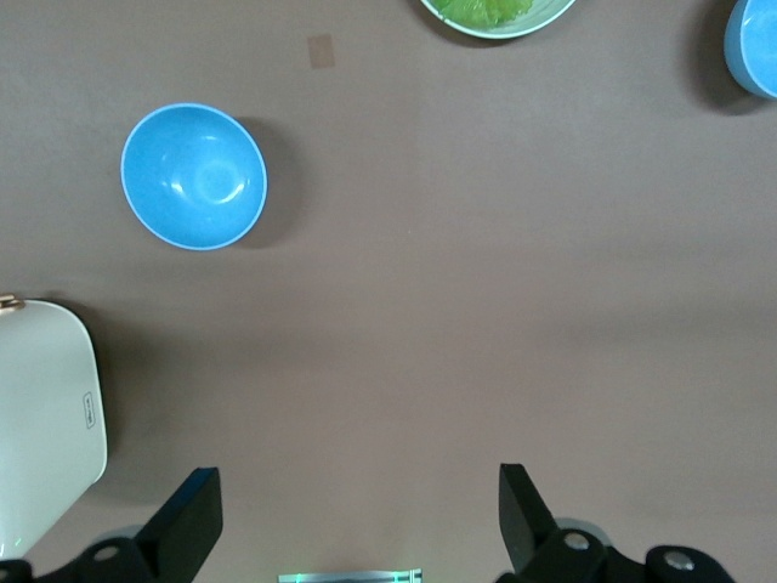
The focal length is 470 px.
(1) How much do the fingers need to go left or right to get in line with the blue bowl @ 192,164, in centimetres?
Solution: From here, 19.7 cm to the left.
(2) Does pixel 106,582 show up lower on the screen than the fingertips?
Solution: Yes.
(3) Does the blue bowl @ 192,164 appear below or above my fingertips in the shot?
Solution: In the shot, the blue bowl @ 192,164 is above the fingertips.
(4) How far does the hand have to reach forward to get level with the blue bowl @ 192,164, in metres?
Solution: 0.336 m.
